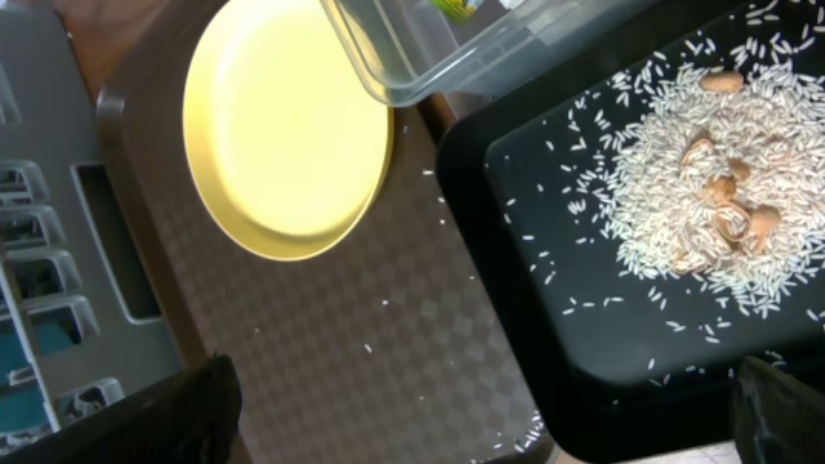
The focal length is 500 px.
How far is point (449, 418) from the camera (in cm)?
32.1
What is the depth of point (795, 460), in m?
0.08
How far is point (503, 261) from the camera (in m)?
0.29
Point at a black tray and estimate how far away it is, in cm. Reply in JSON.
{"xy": [621, 420], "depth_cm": 26.9}
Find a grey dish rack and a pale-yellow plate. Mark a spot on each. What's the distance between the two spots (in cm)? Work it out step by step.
Grey dish rack: pixel (74, 304), depth ≈ 38.3 cm
Pale-yellow plate: pixel (286, 126), depth ≈ 35.1 cm
Offset in the image plane ≈ 22.1 cm
Depth offset = 38.3 − 35.1 = 3.2 cm
Distance = √(offset in the image plane² + depth offset²) = √(22.1² + 3.2²) = 22.3 cm
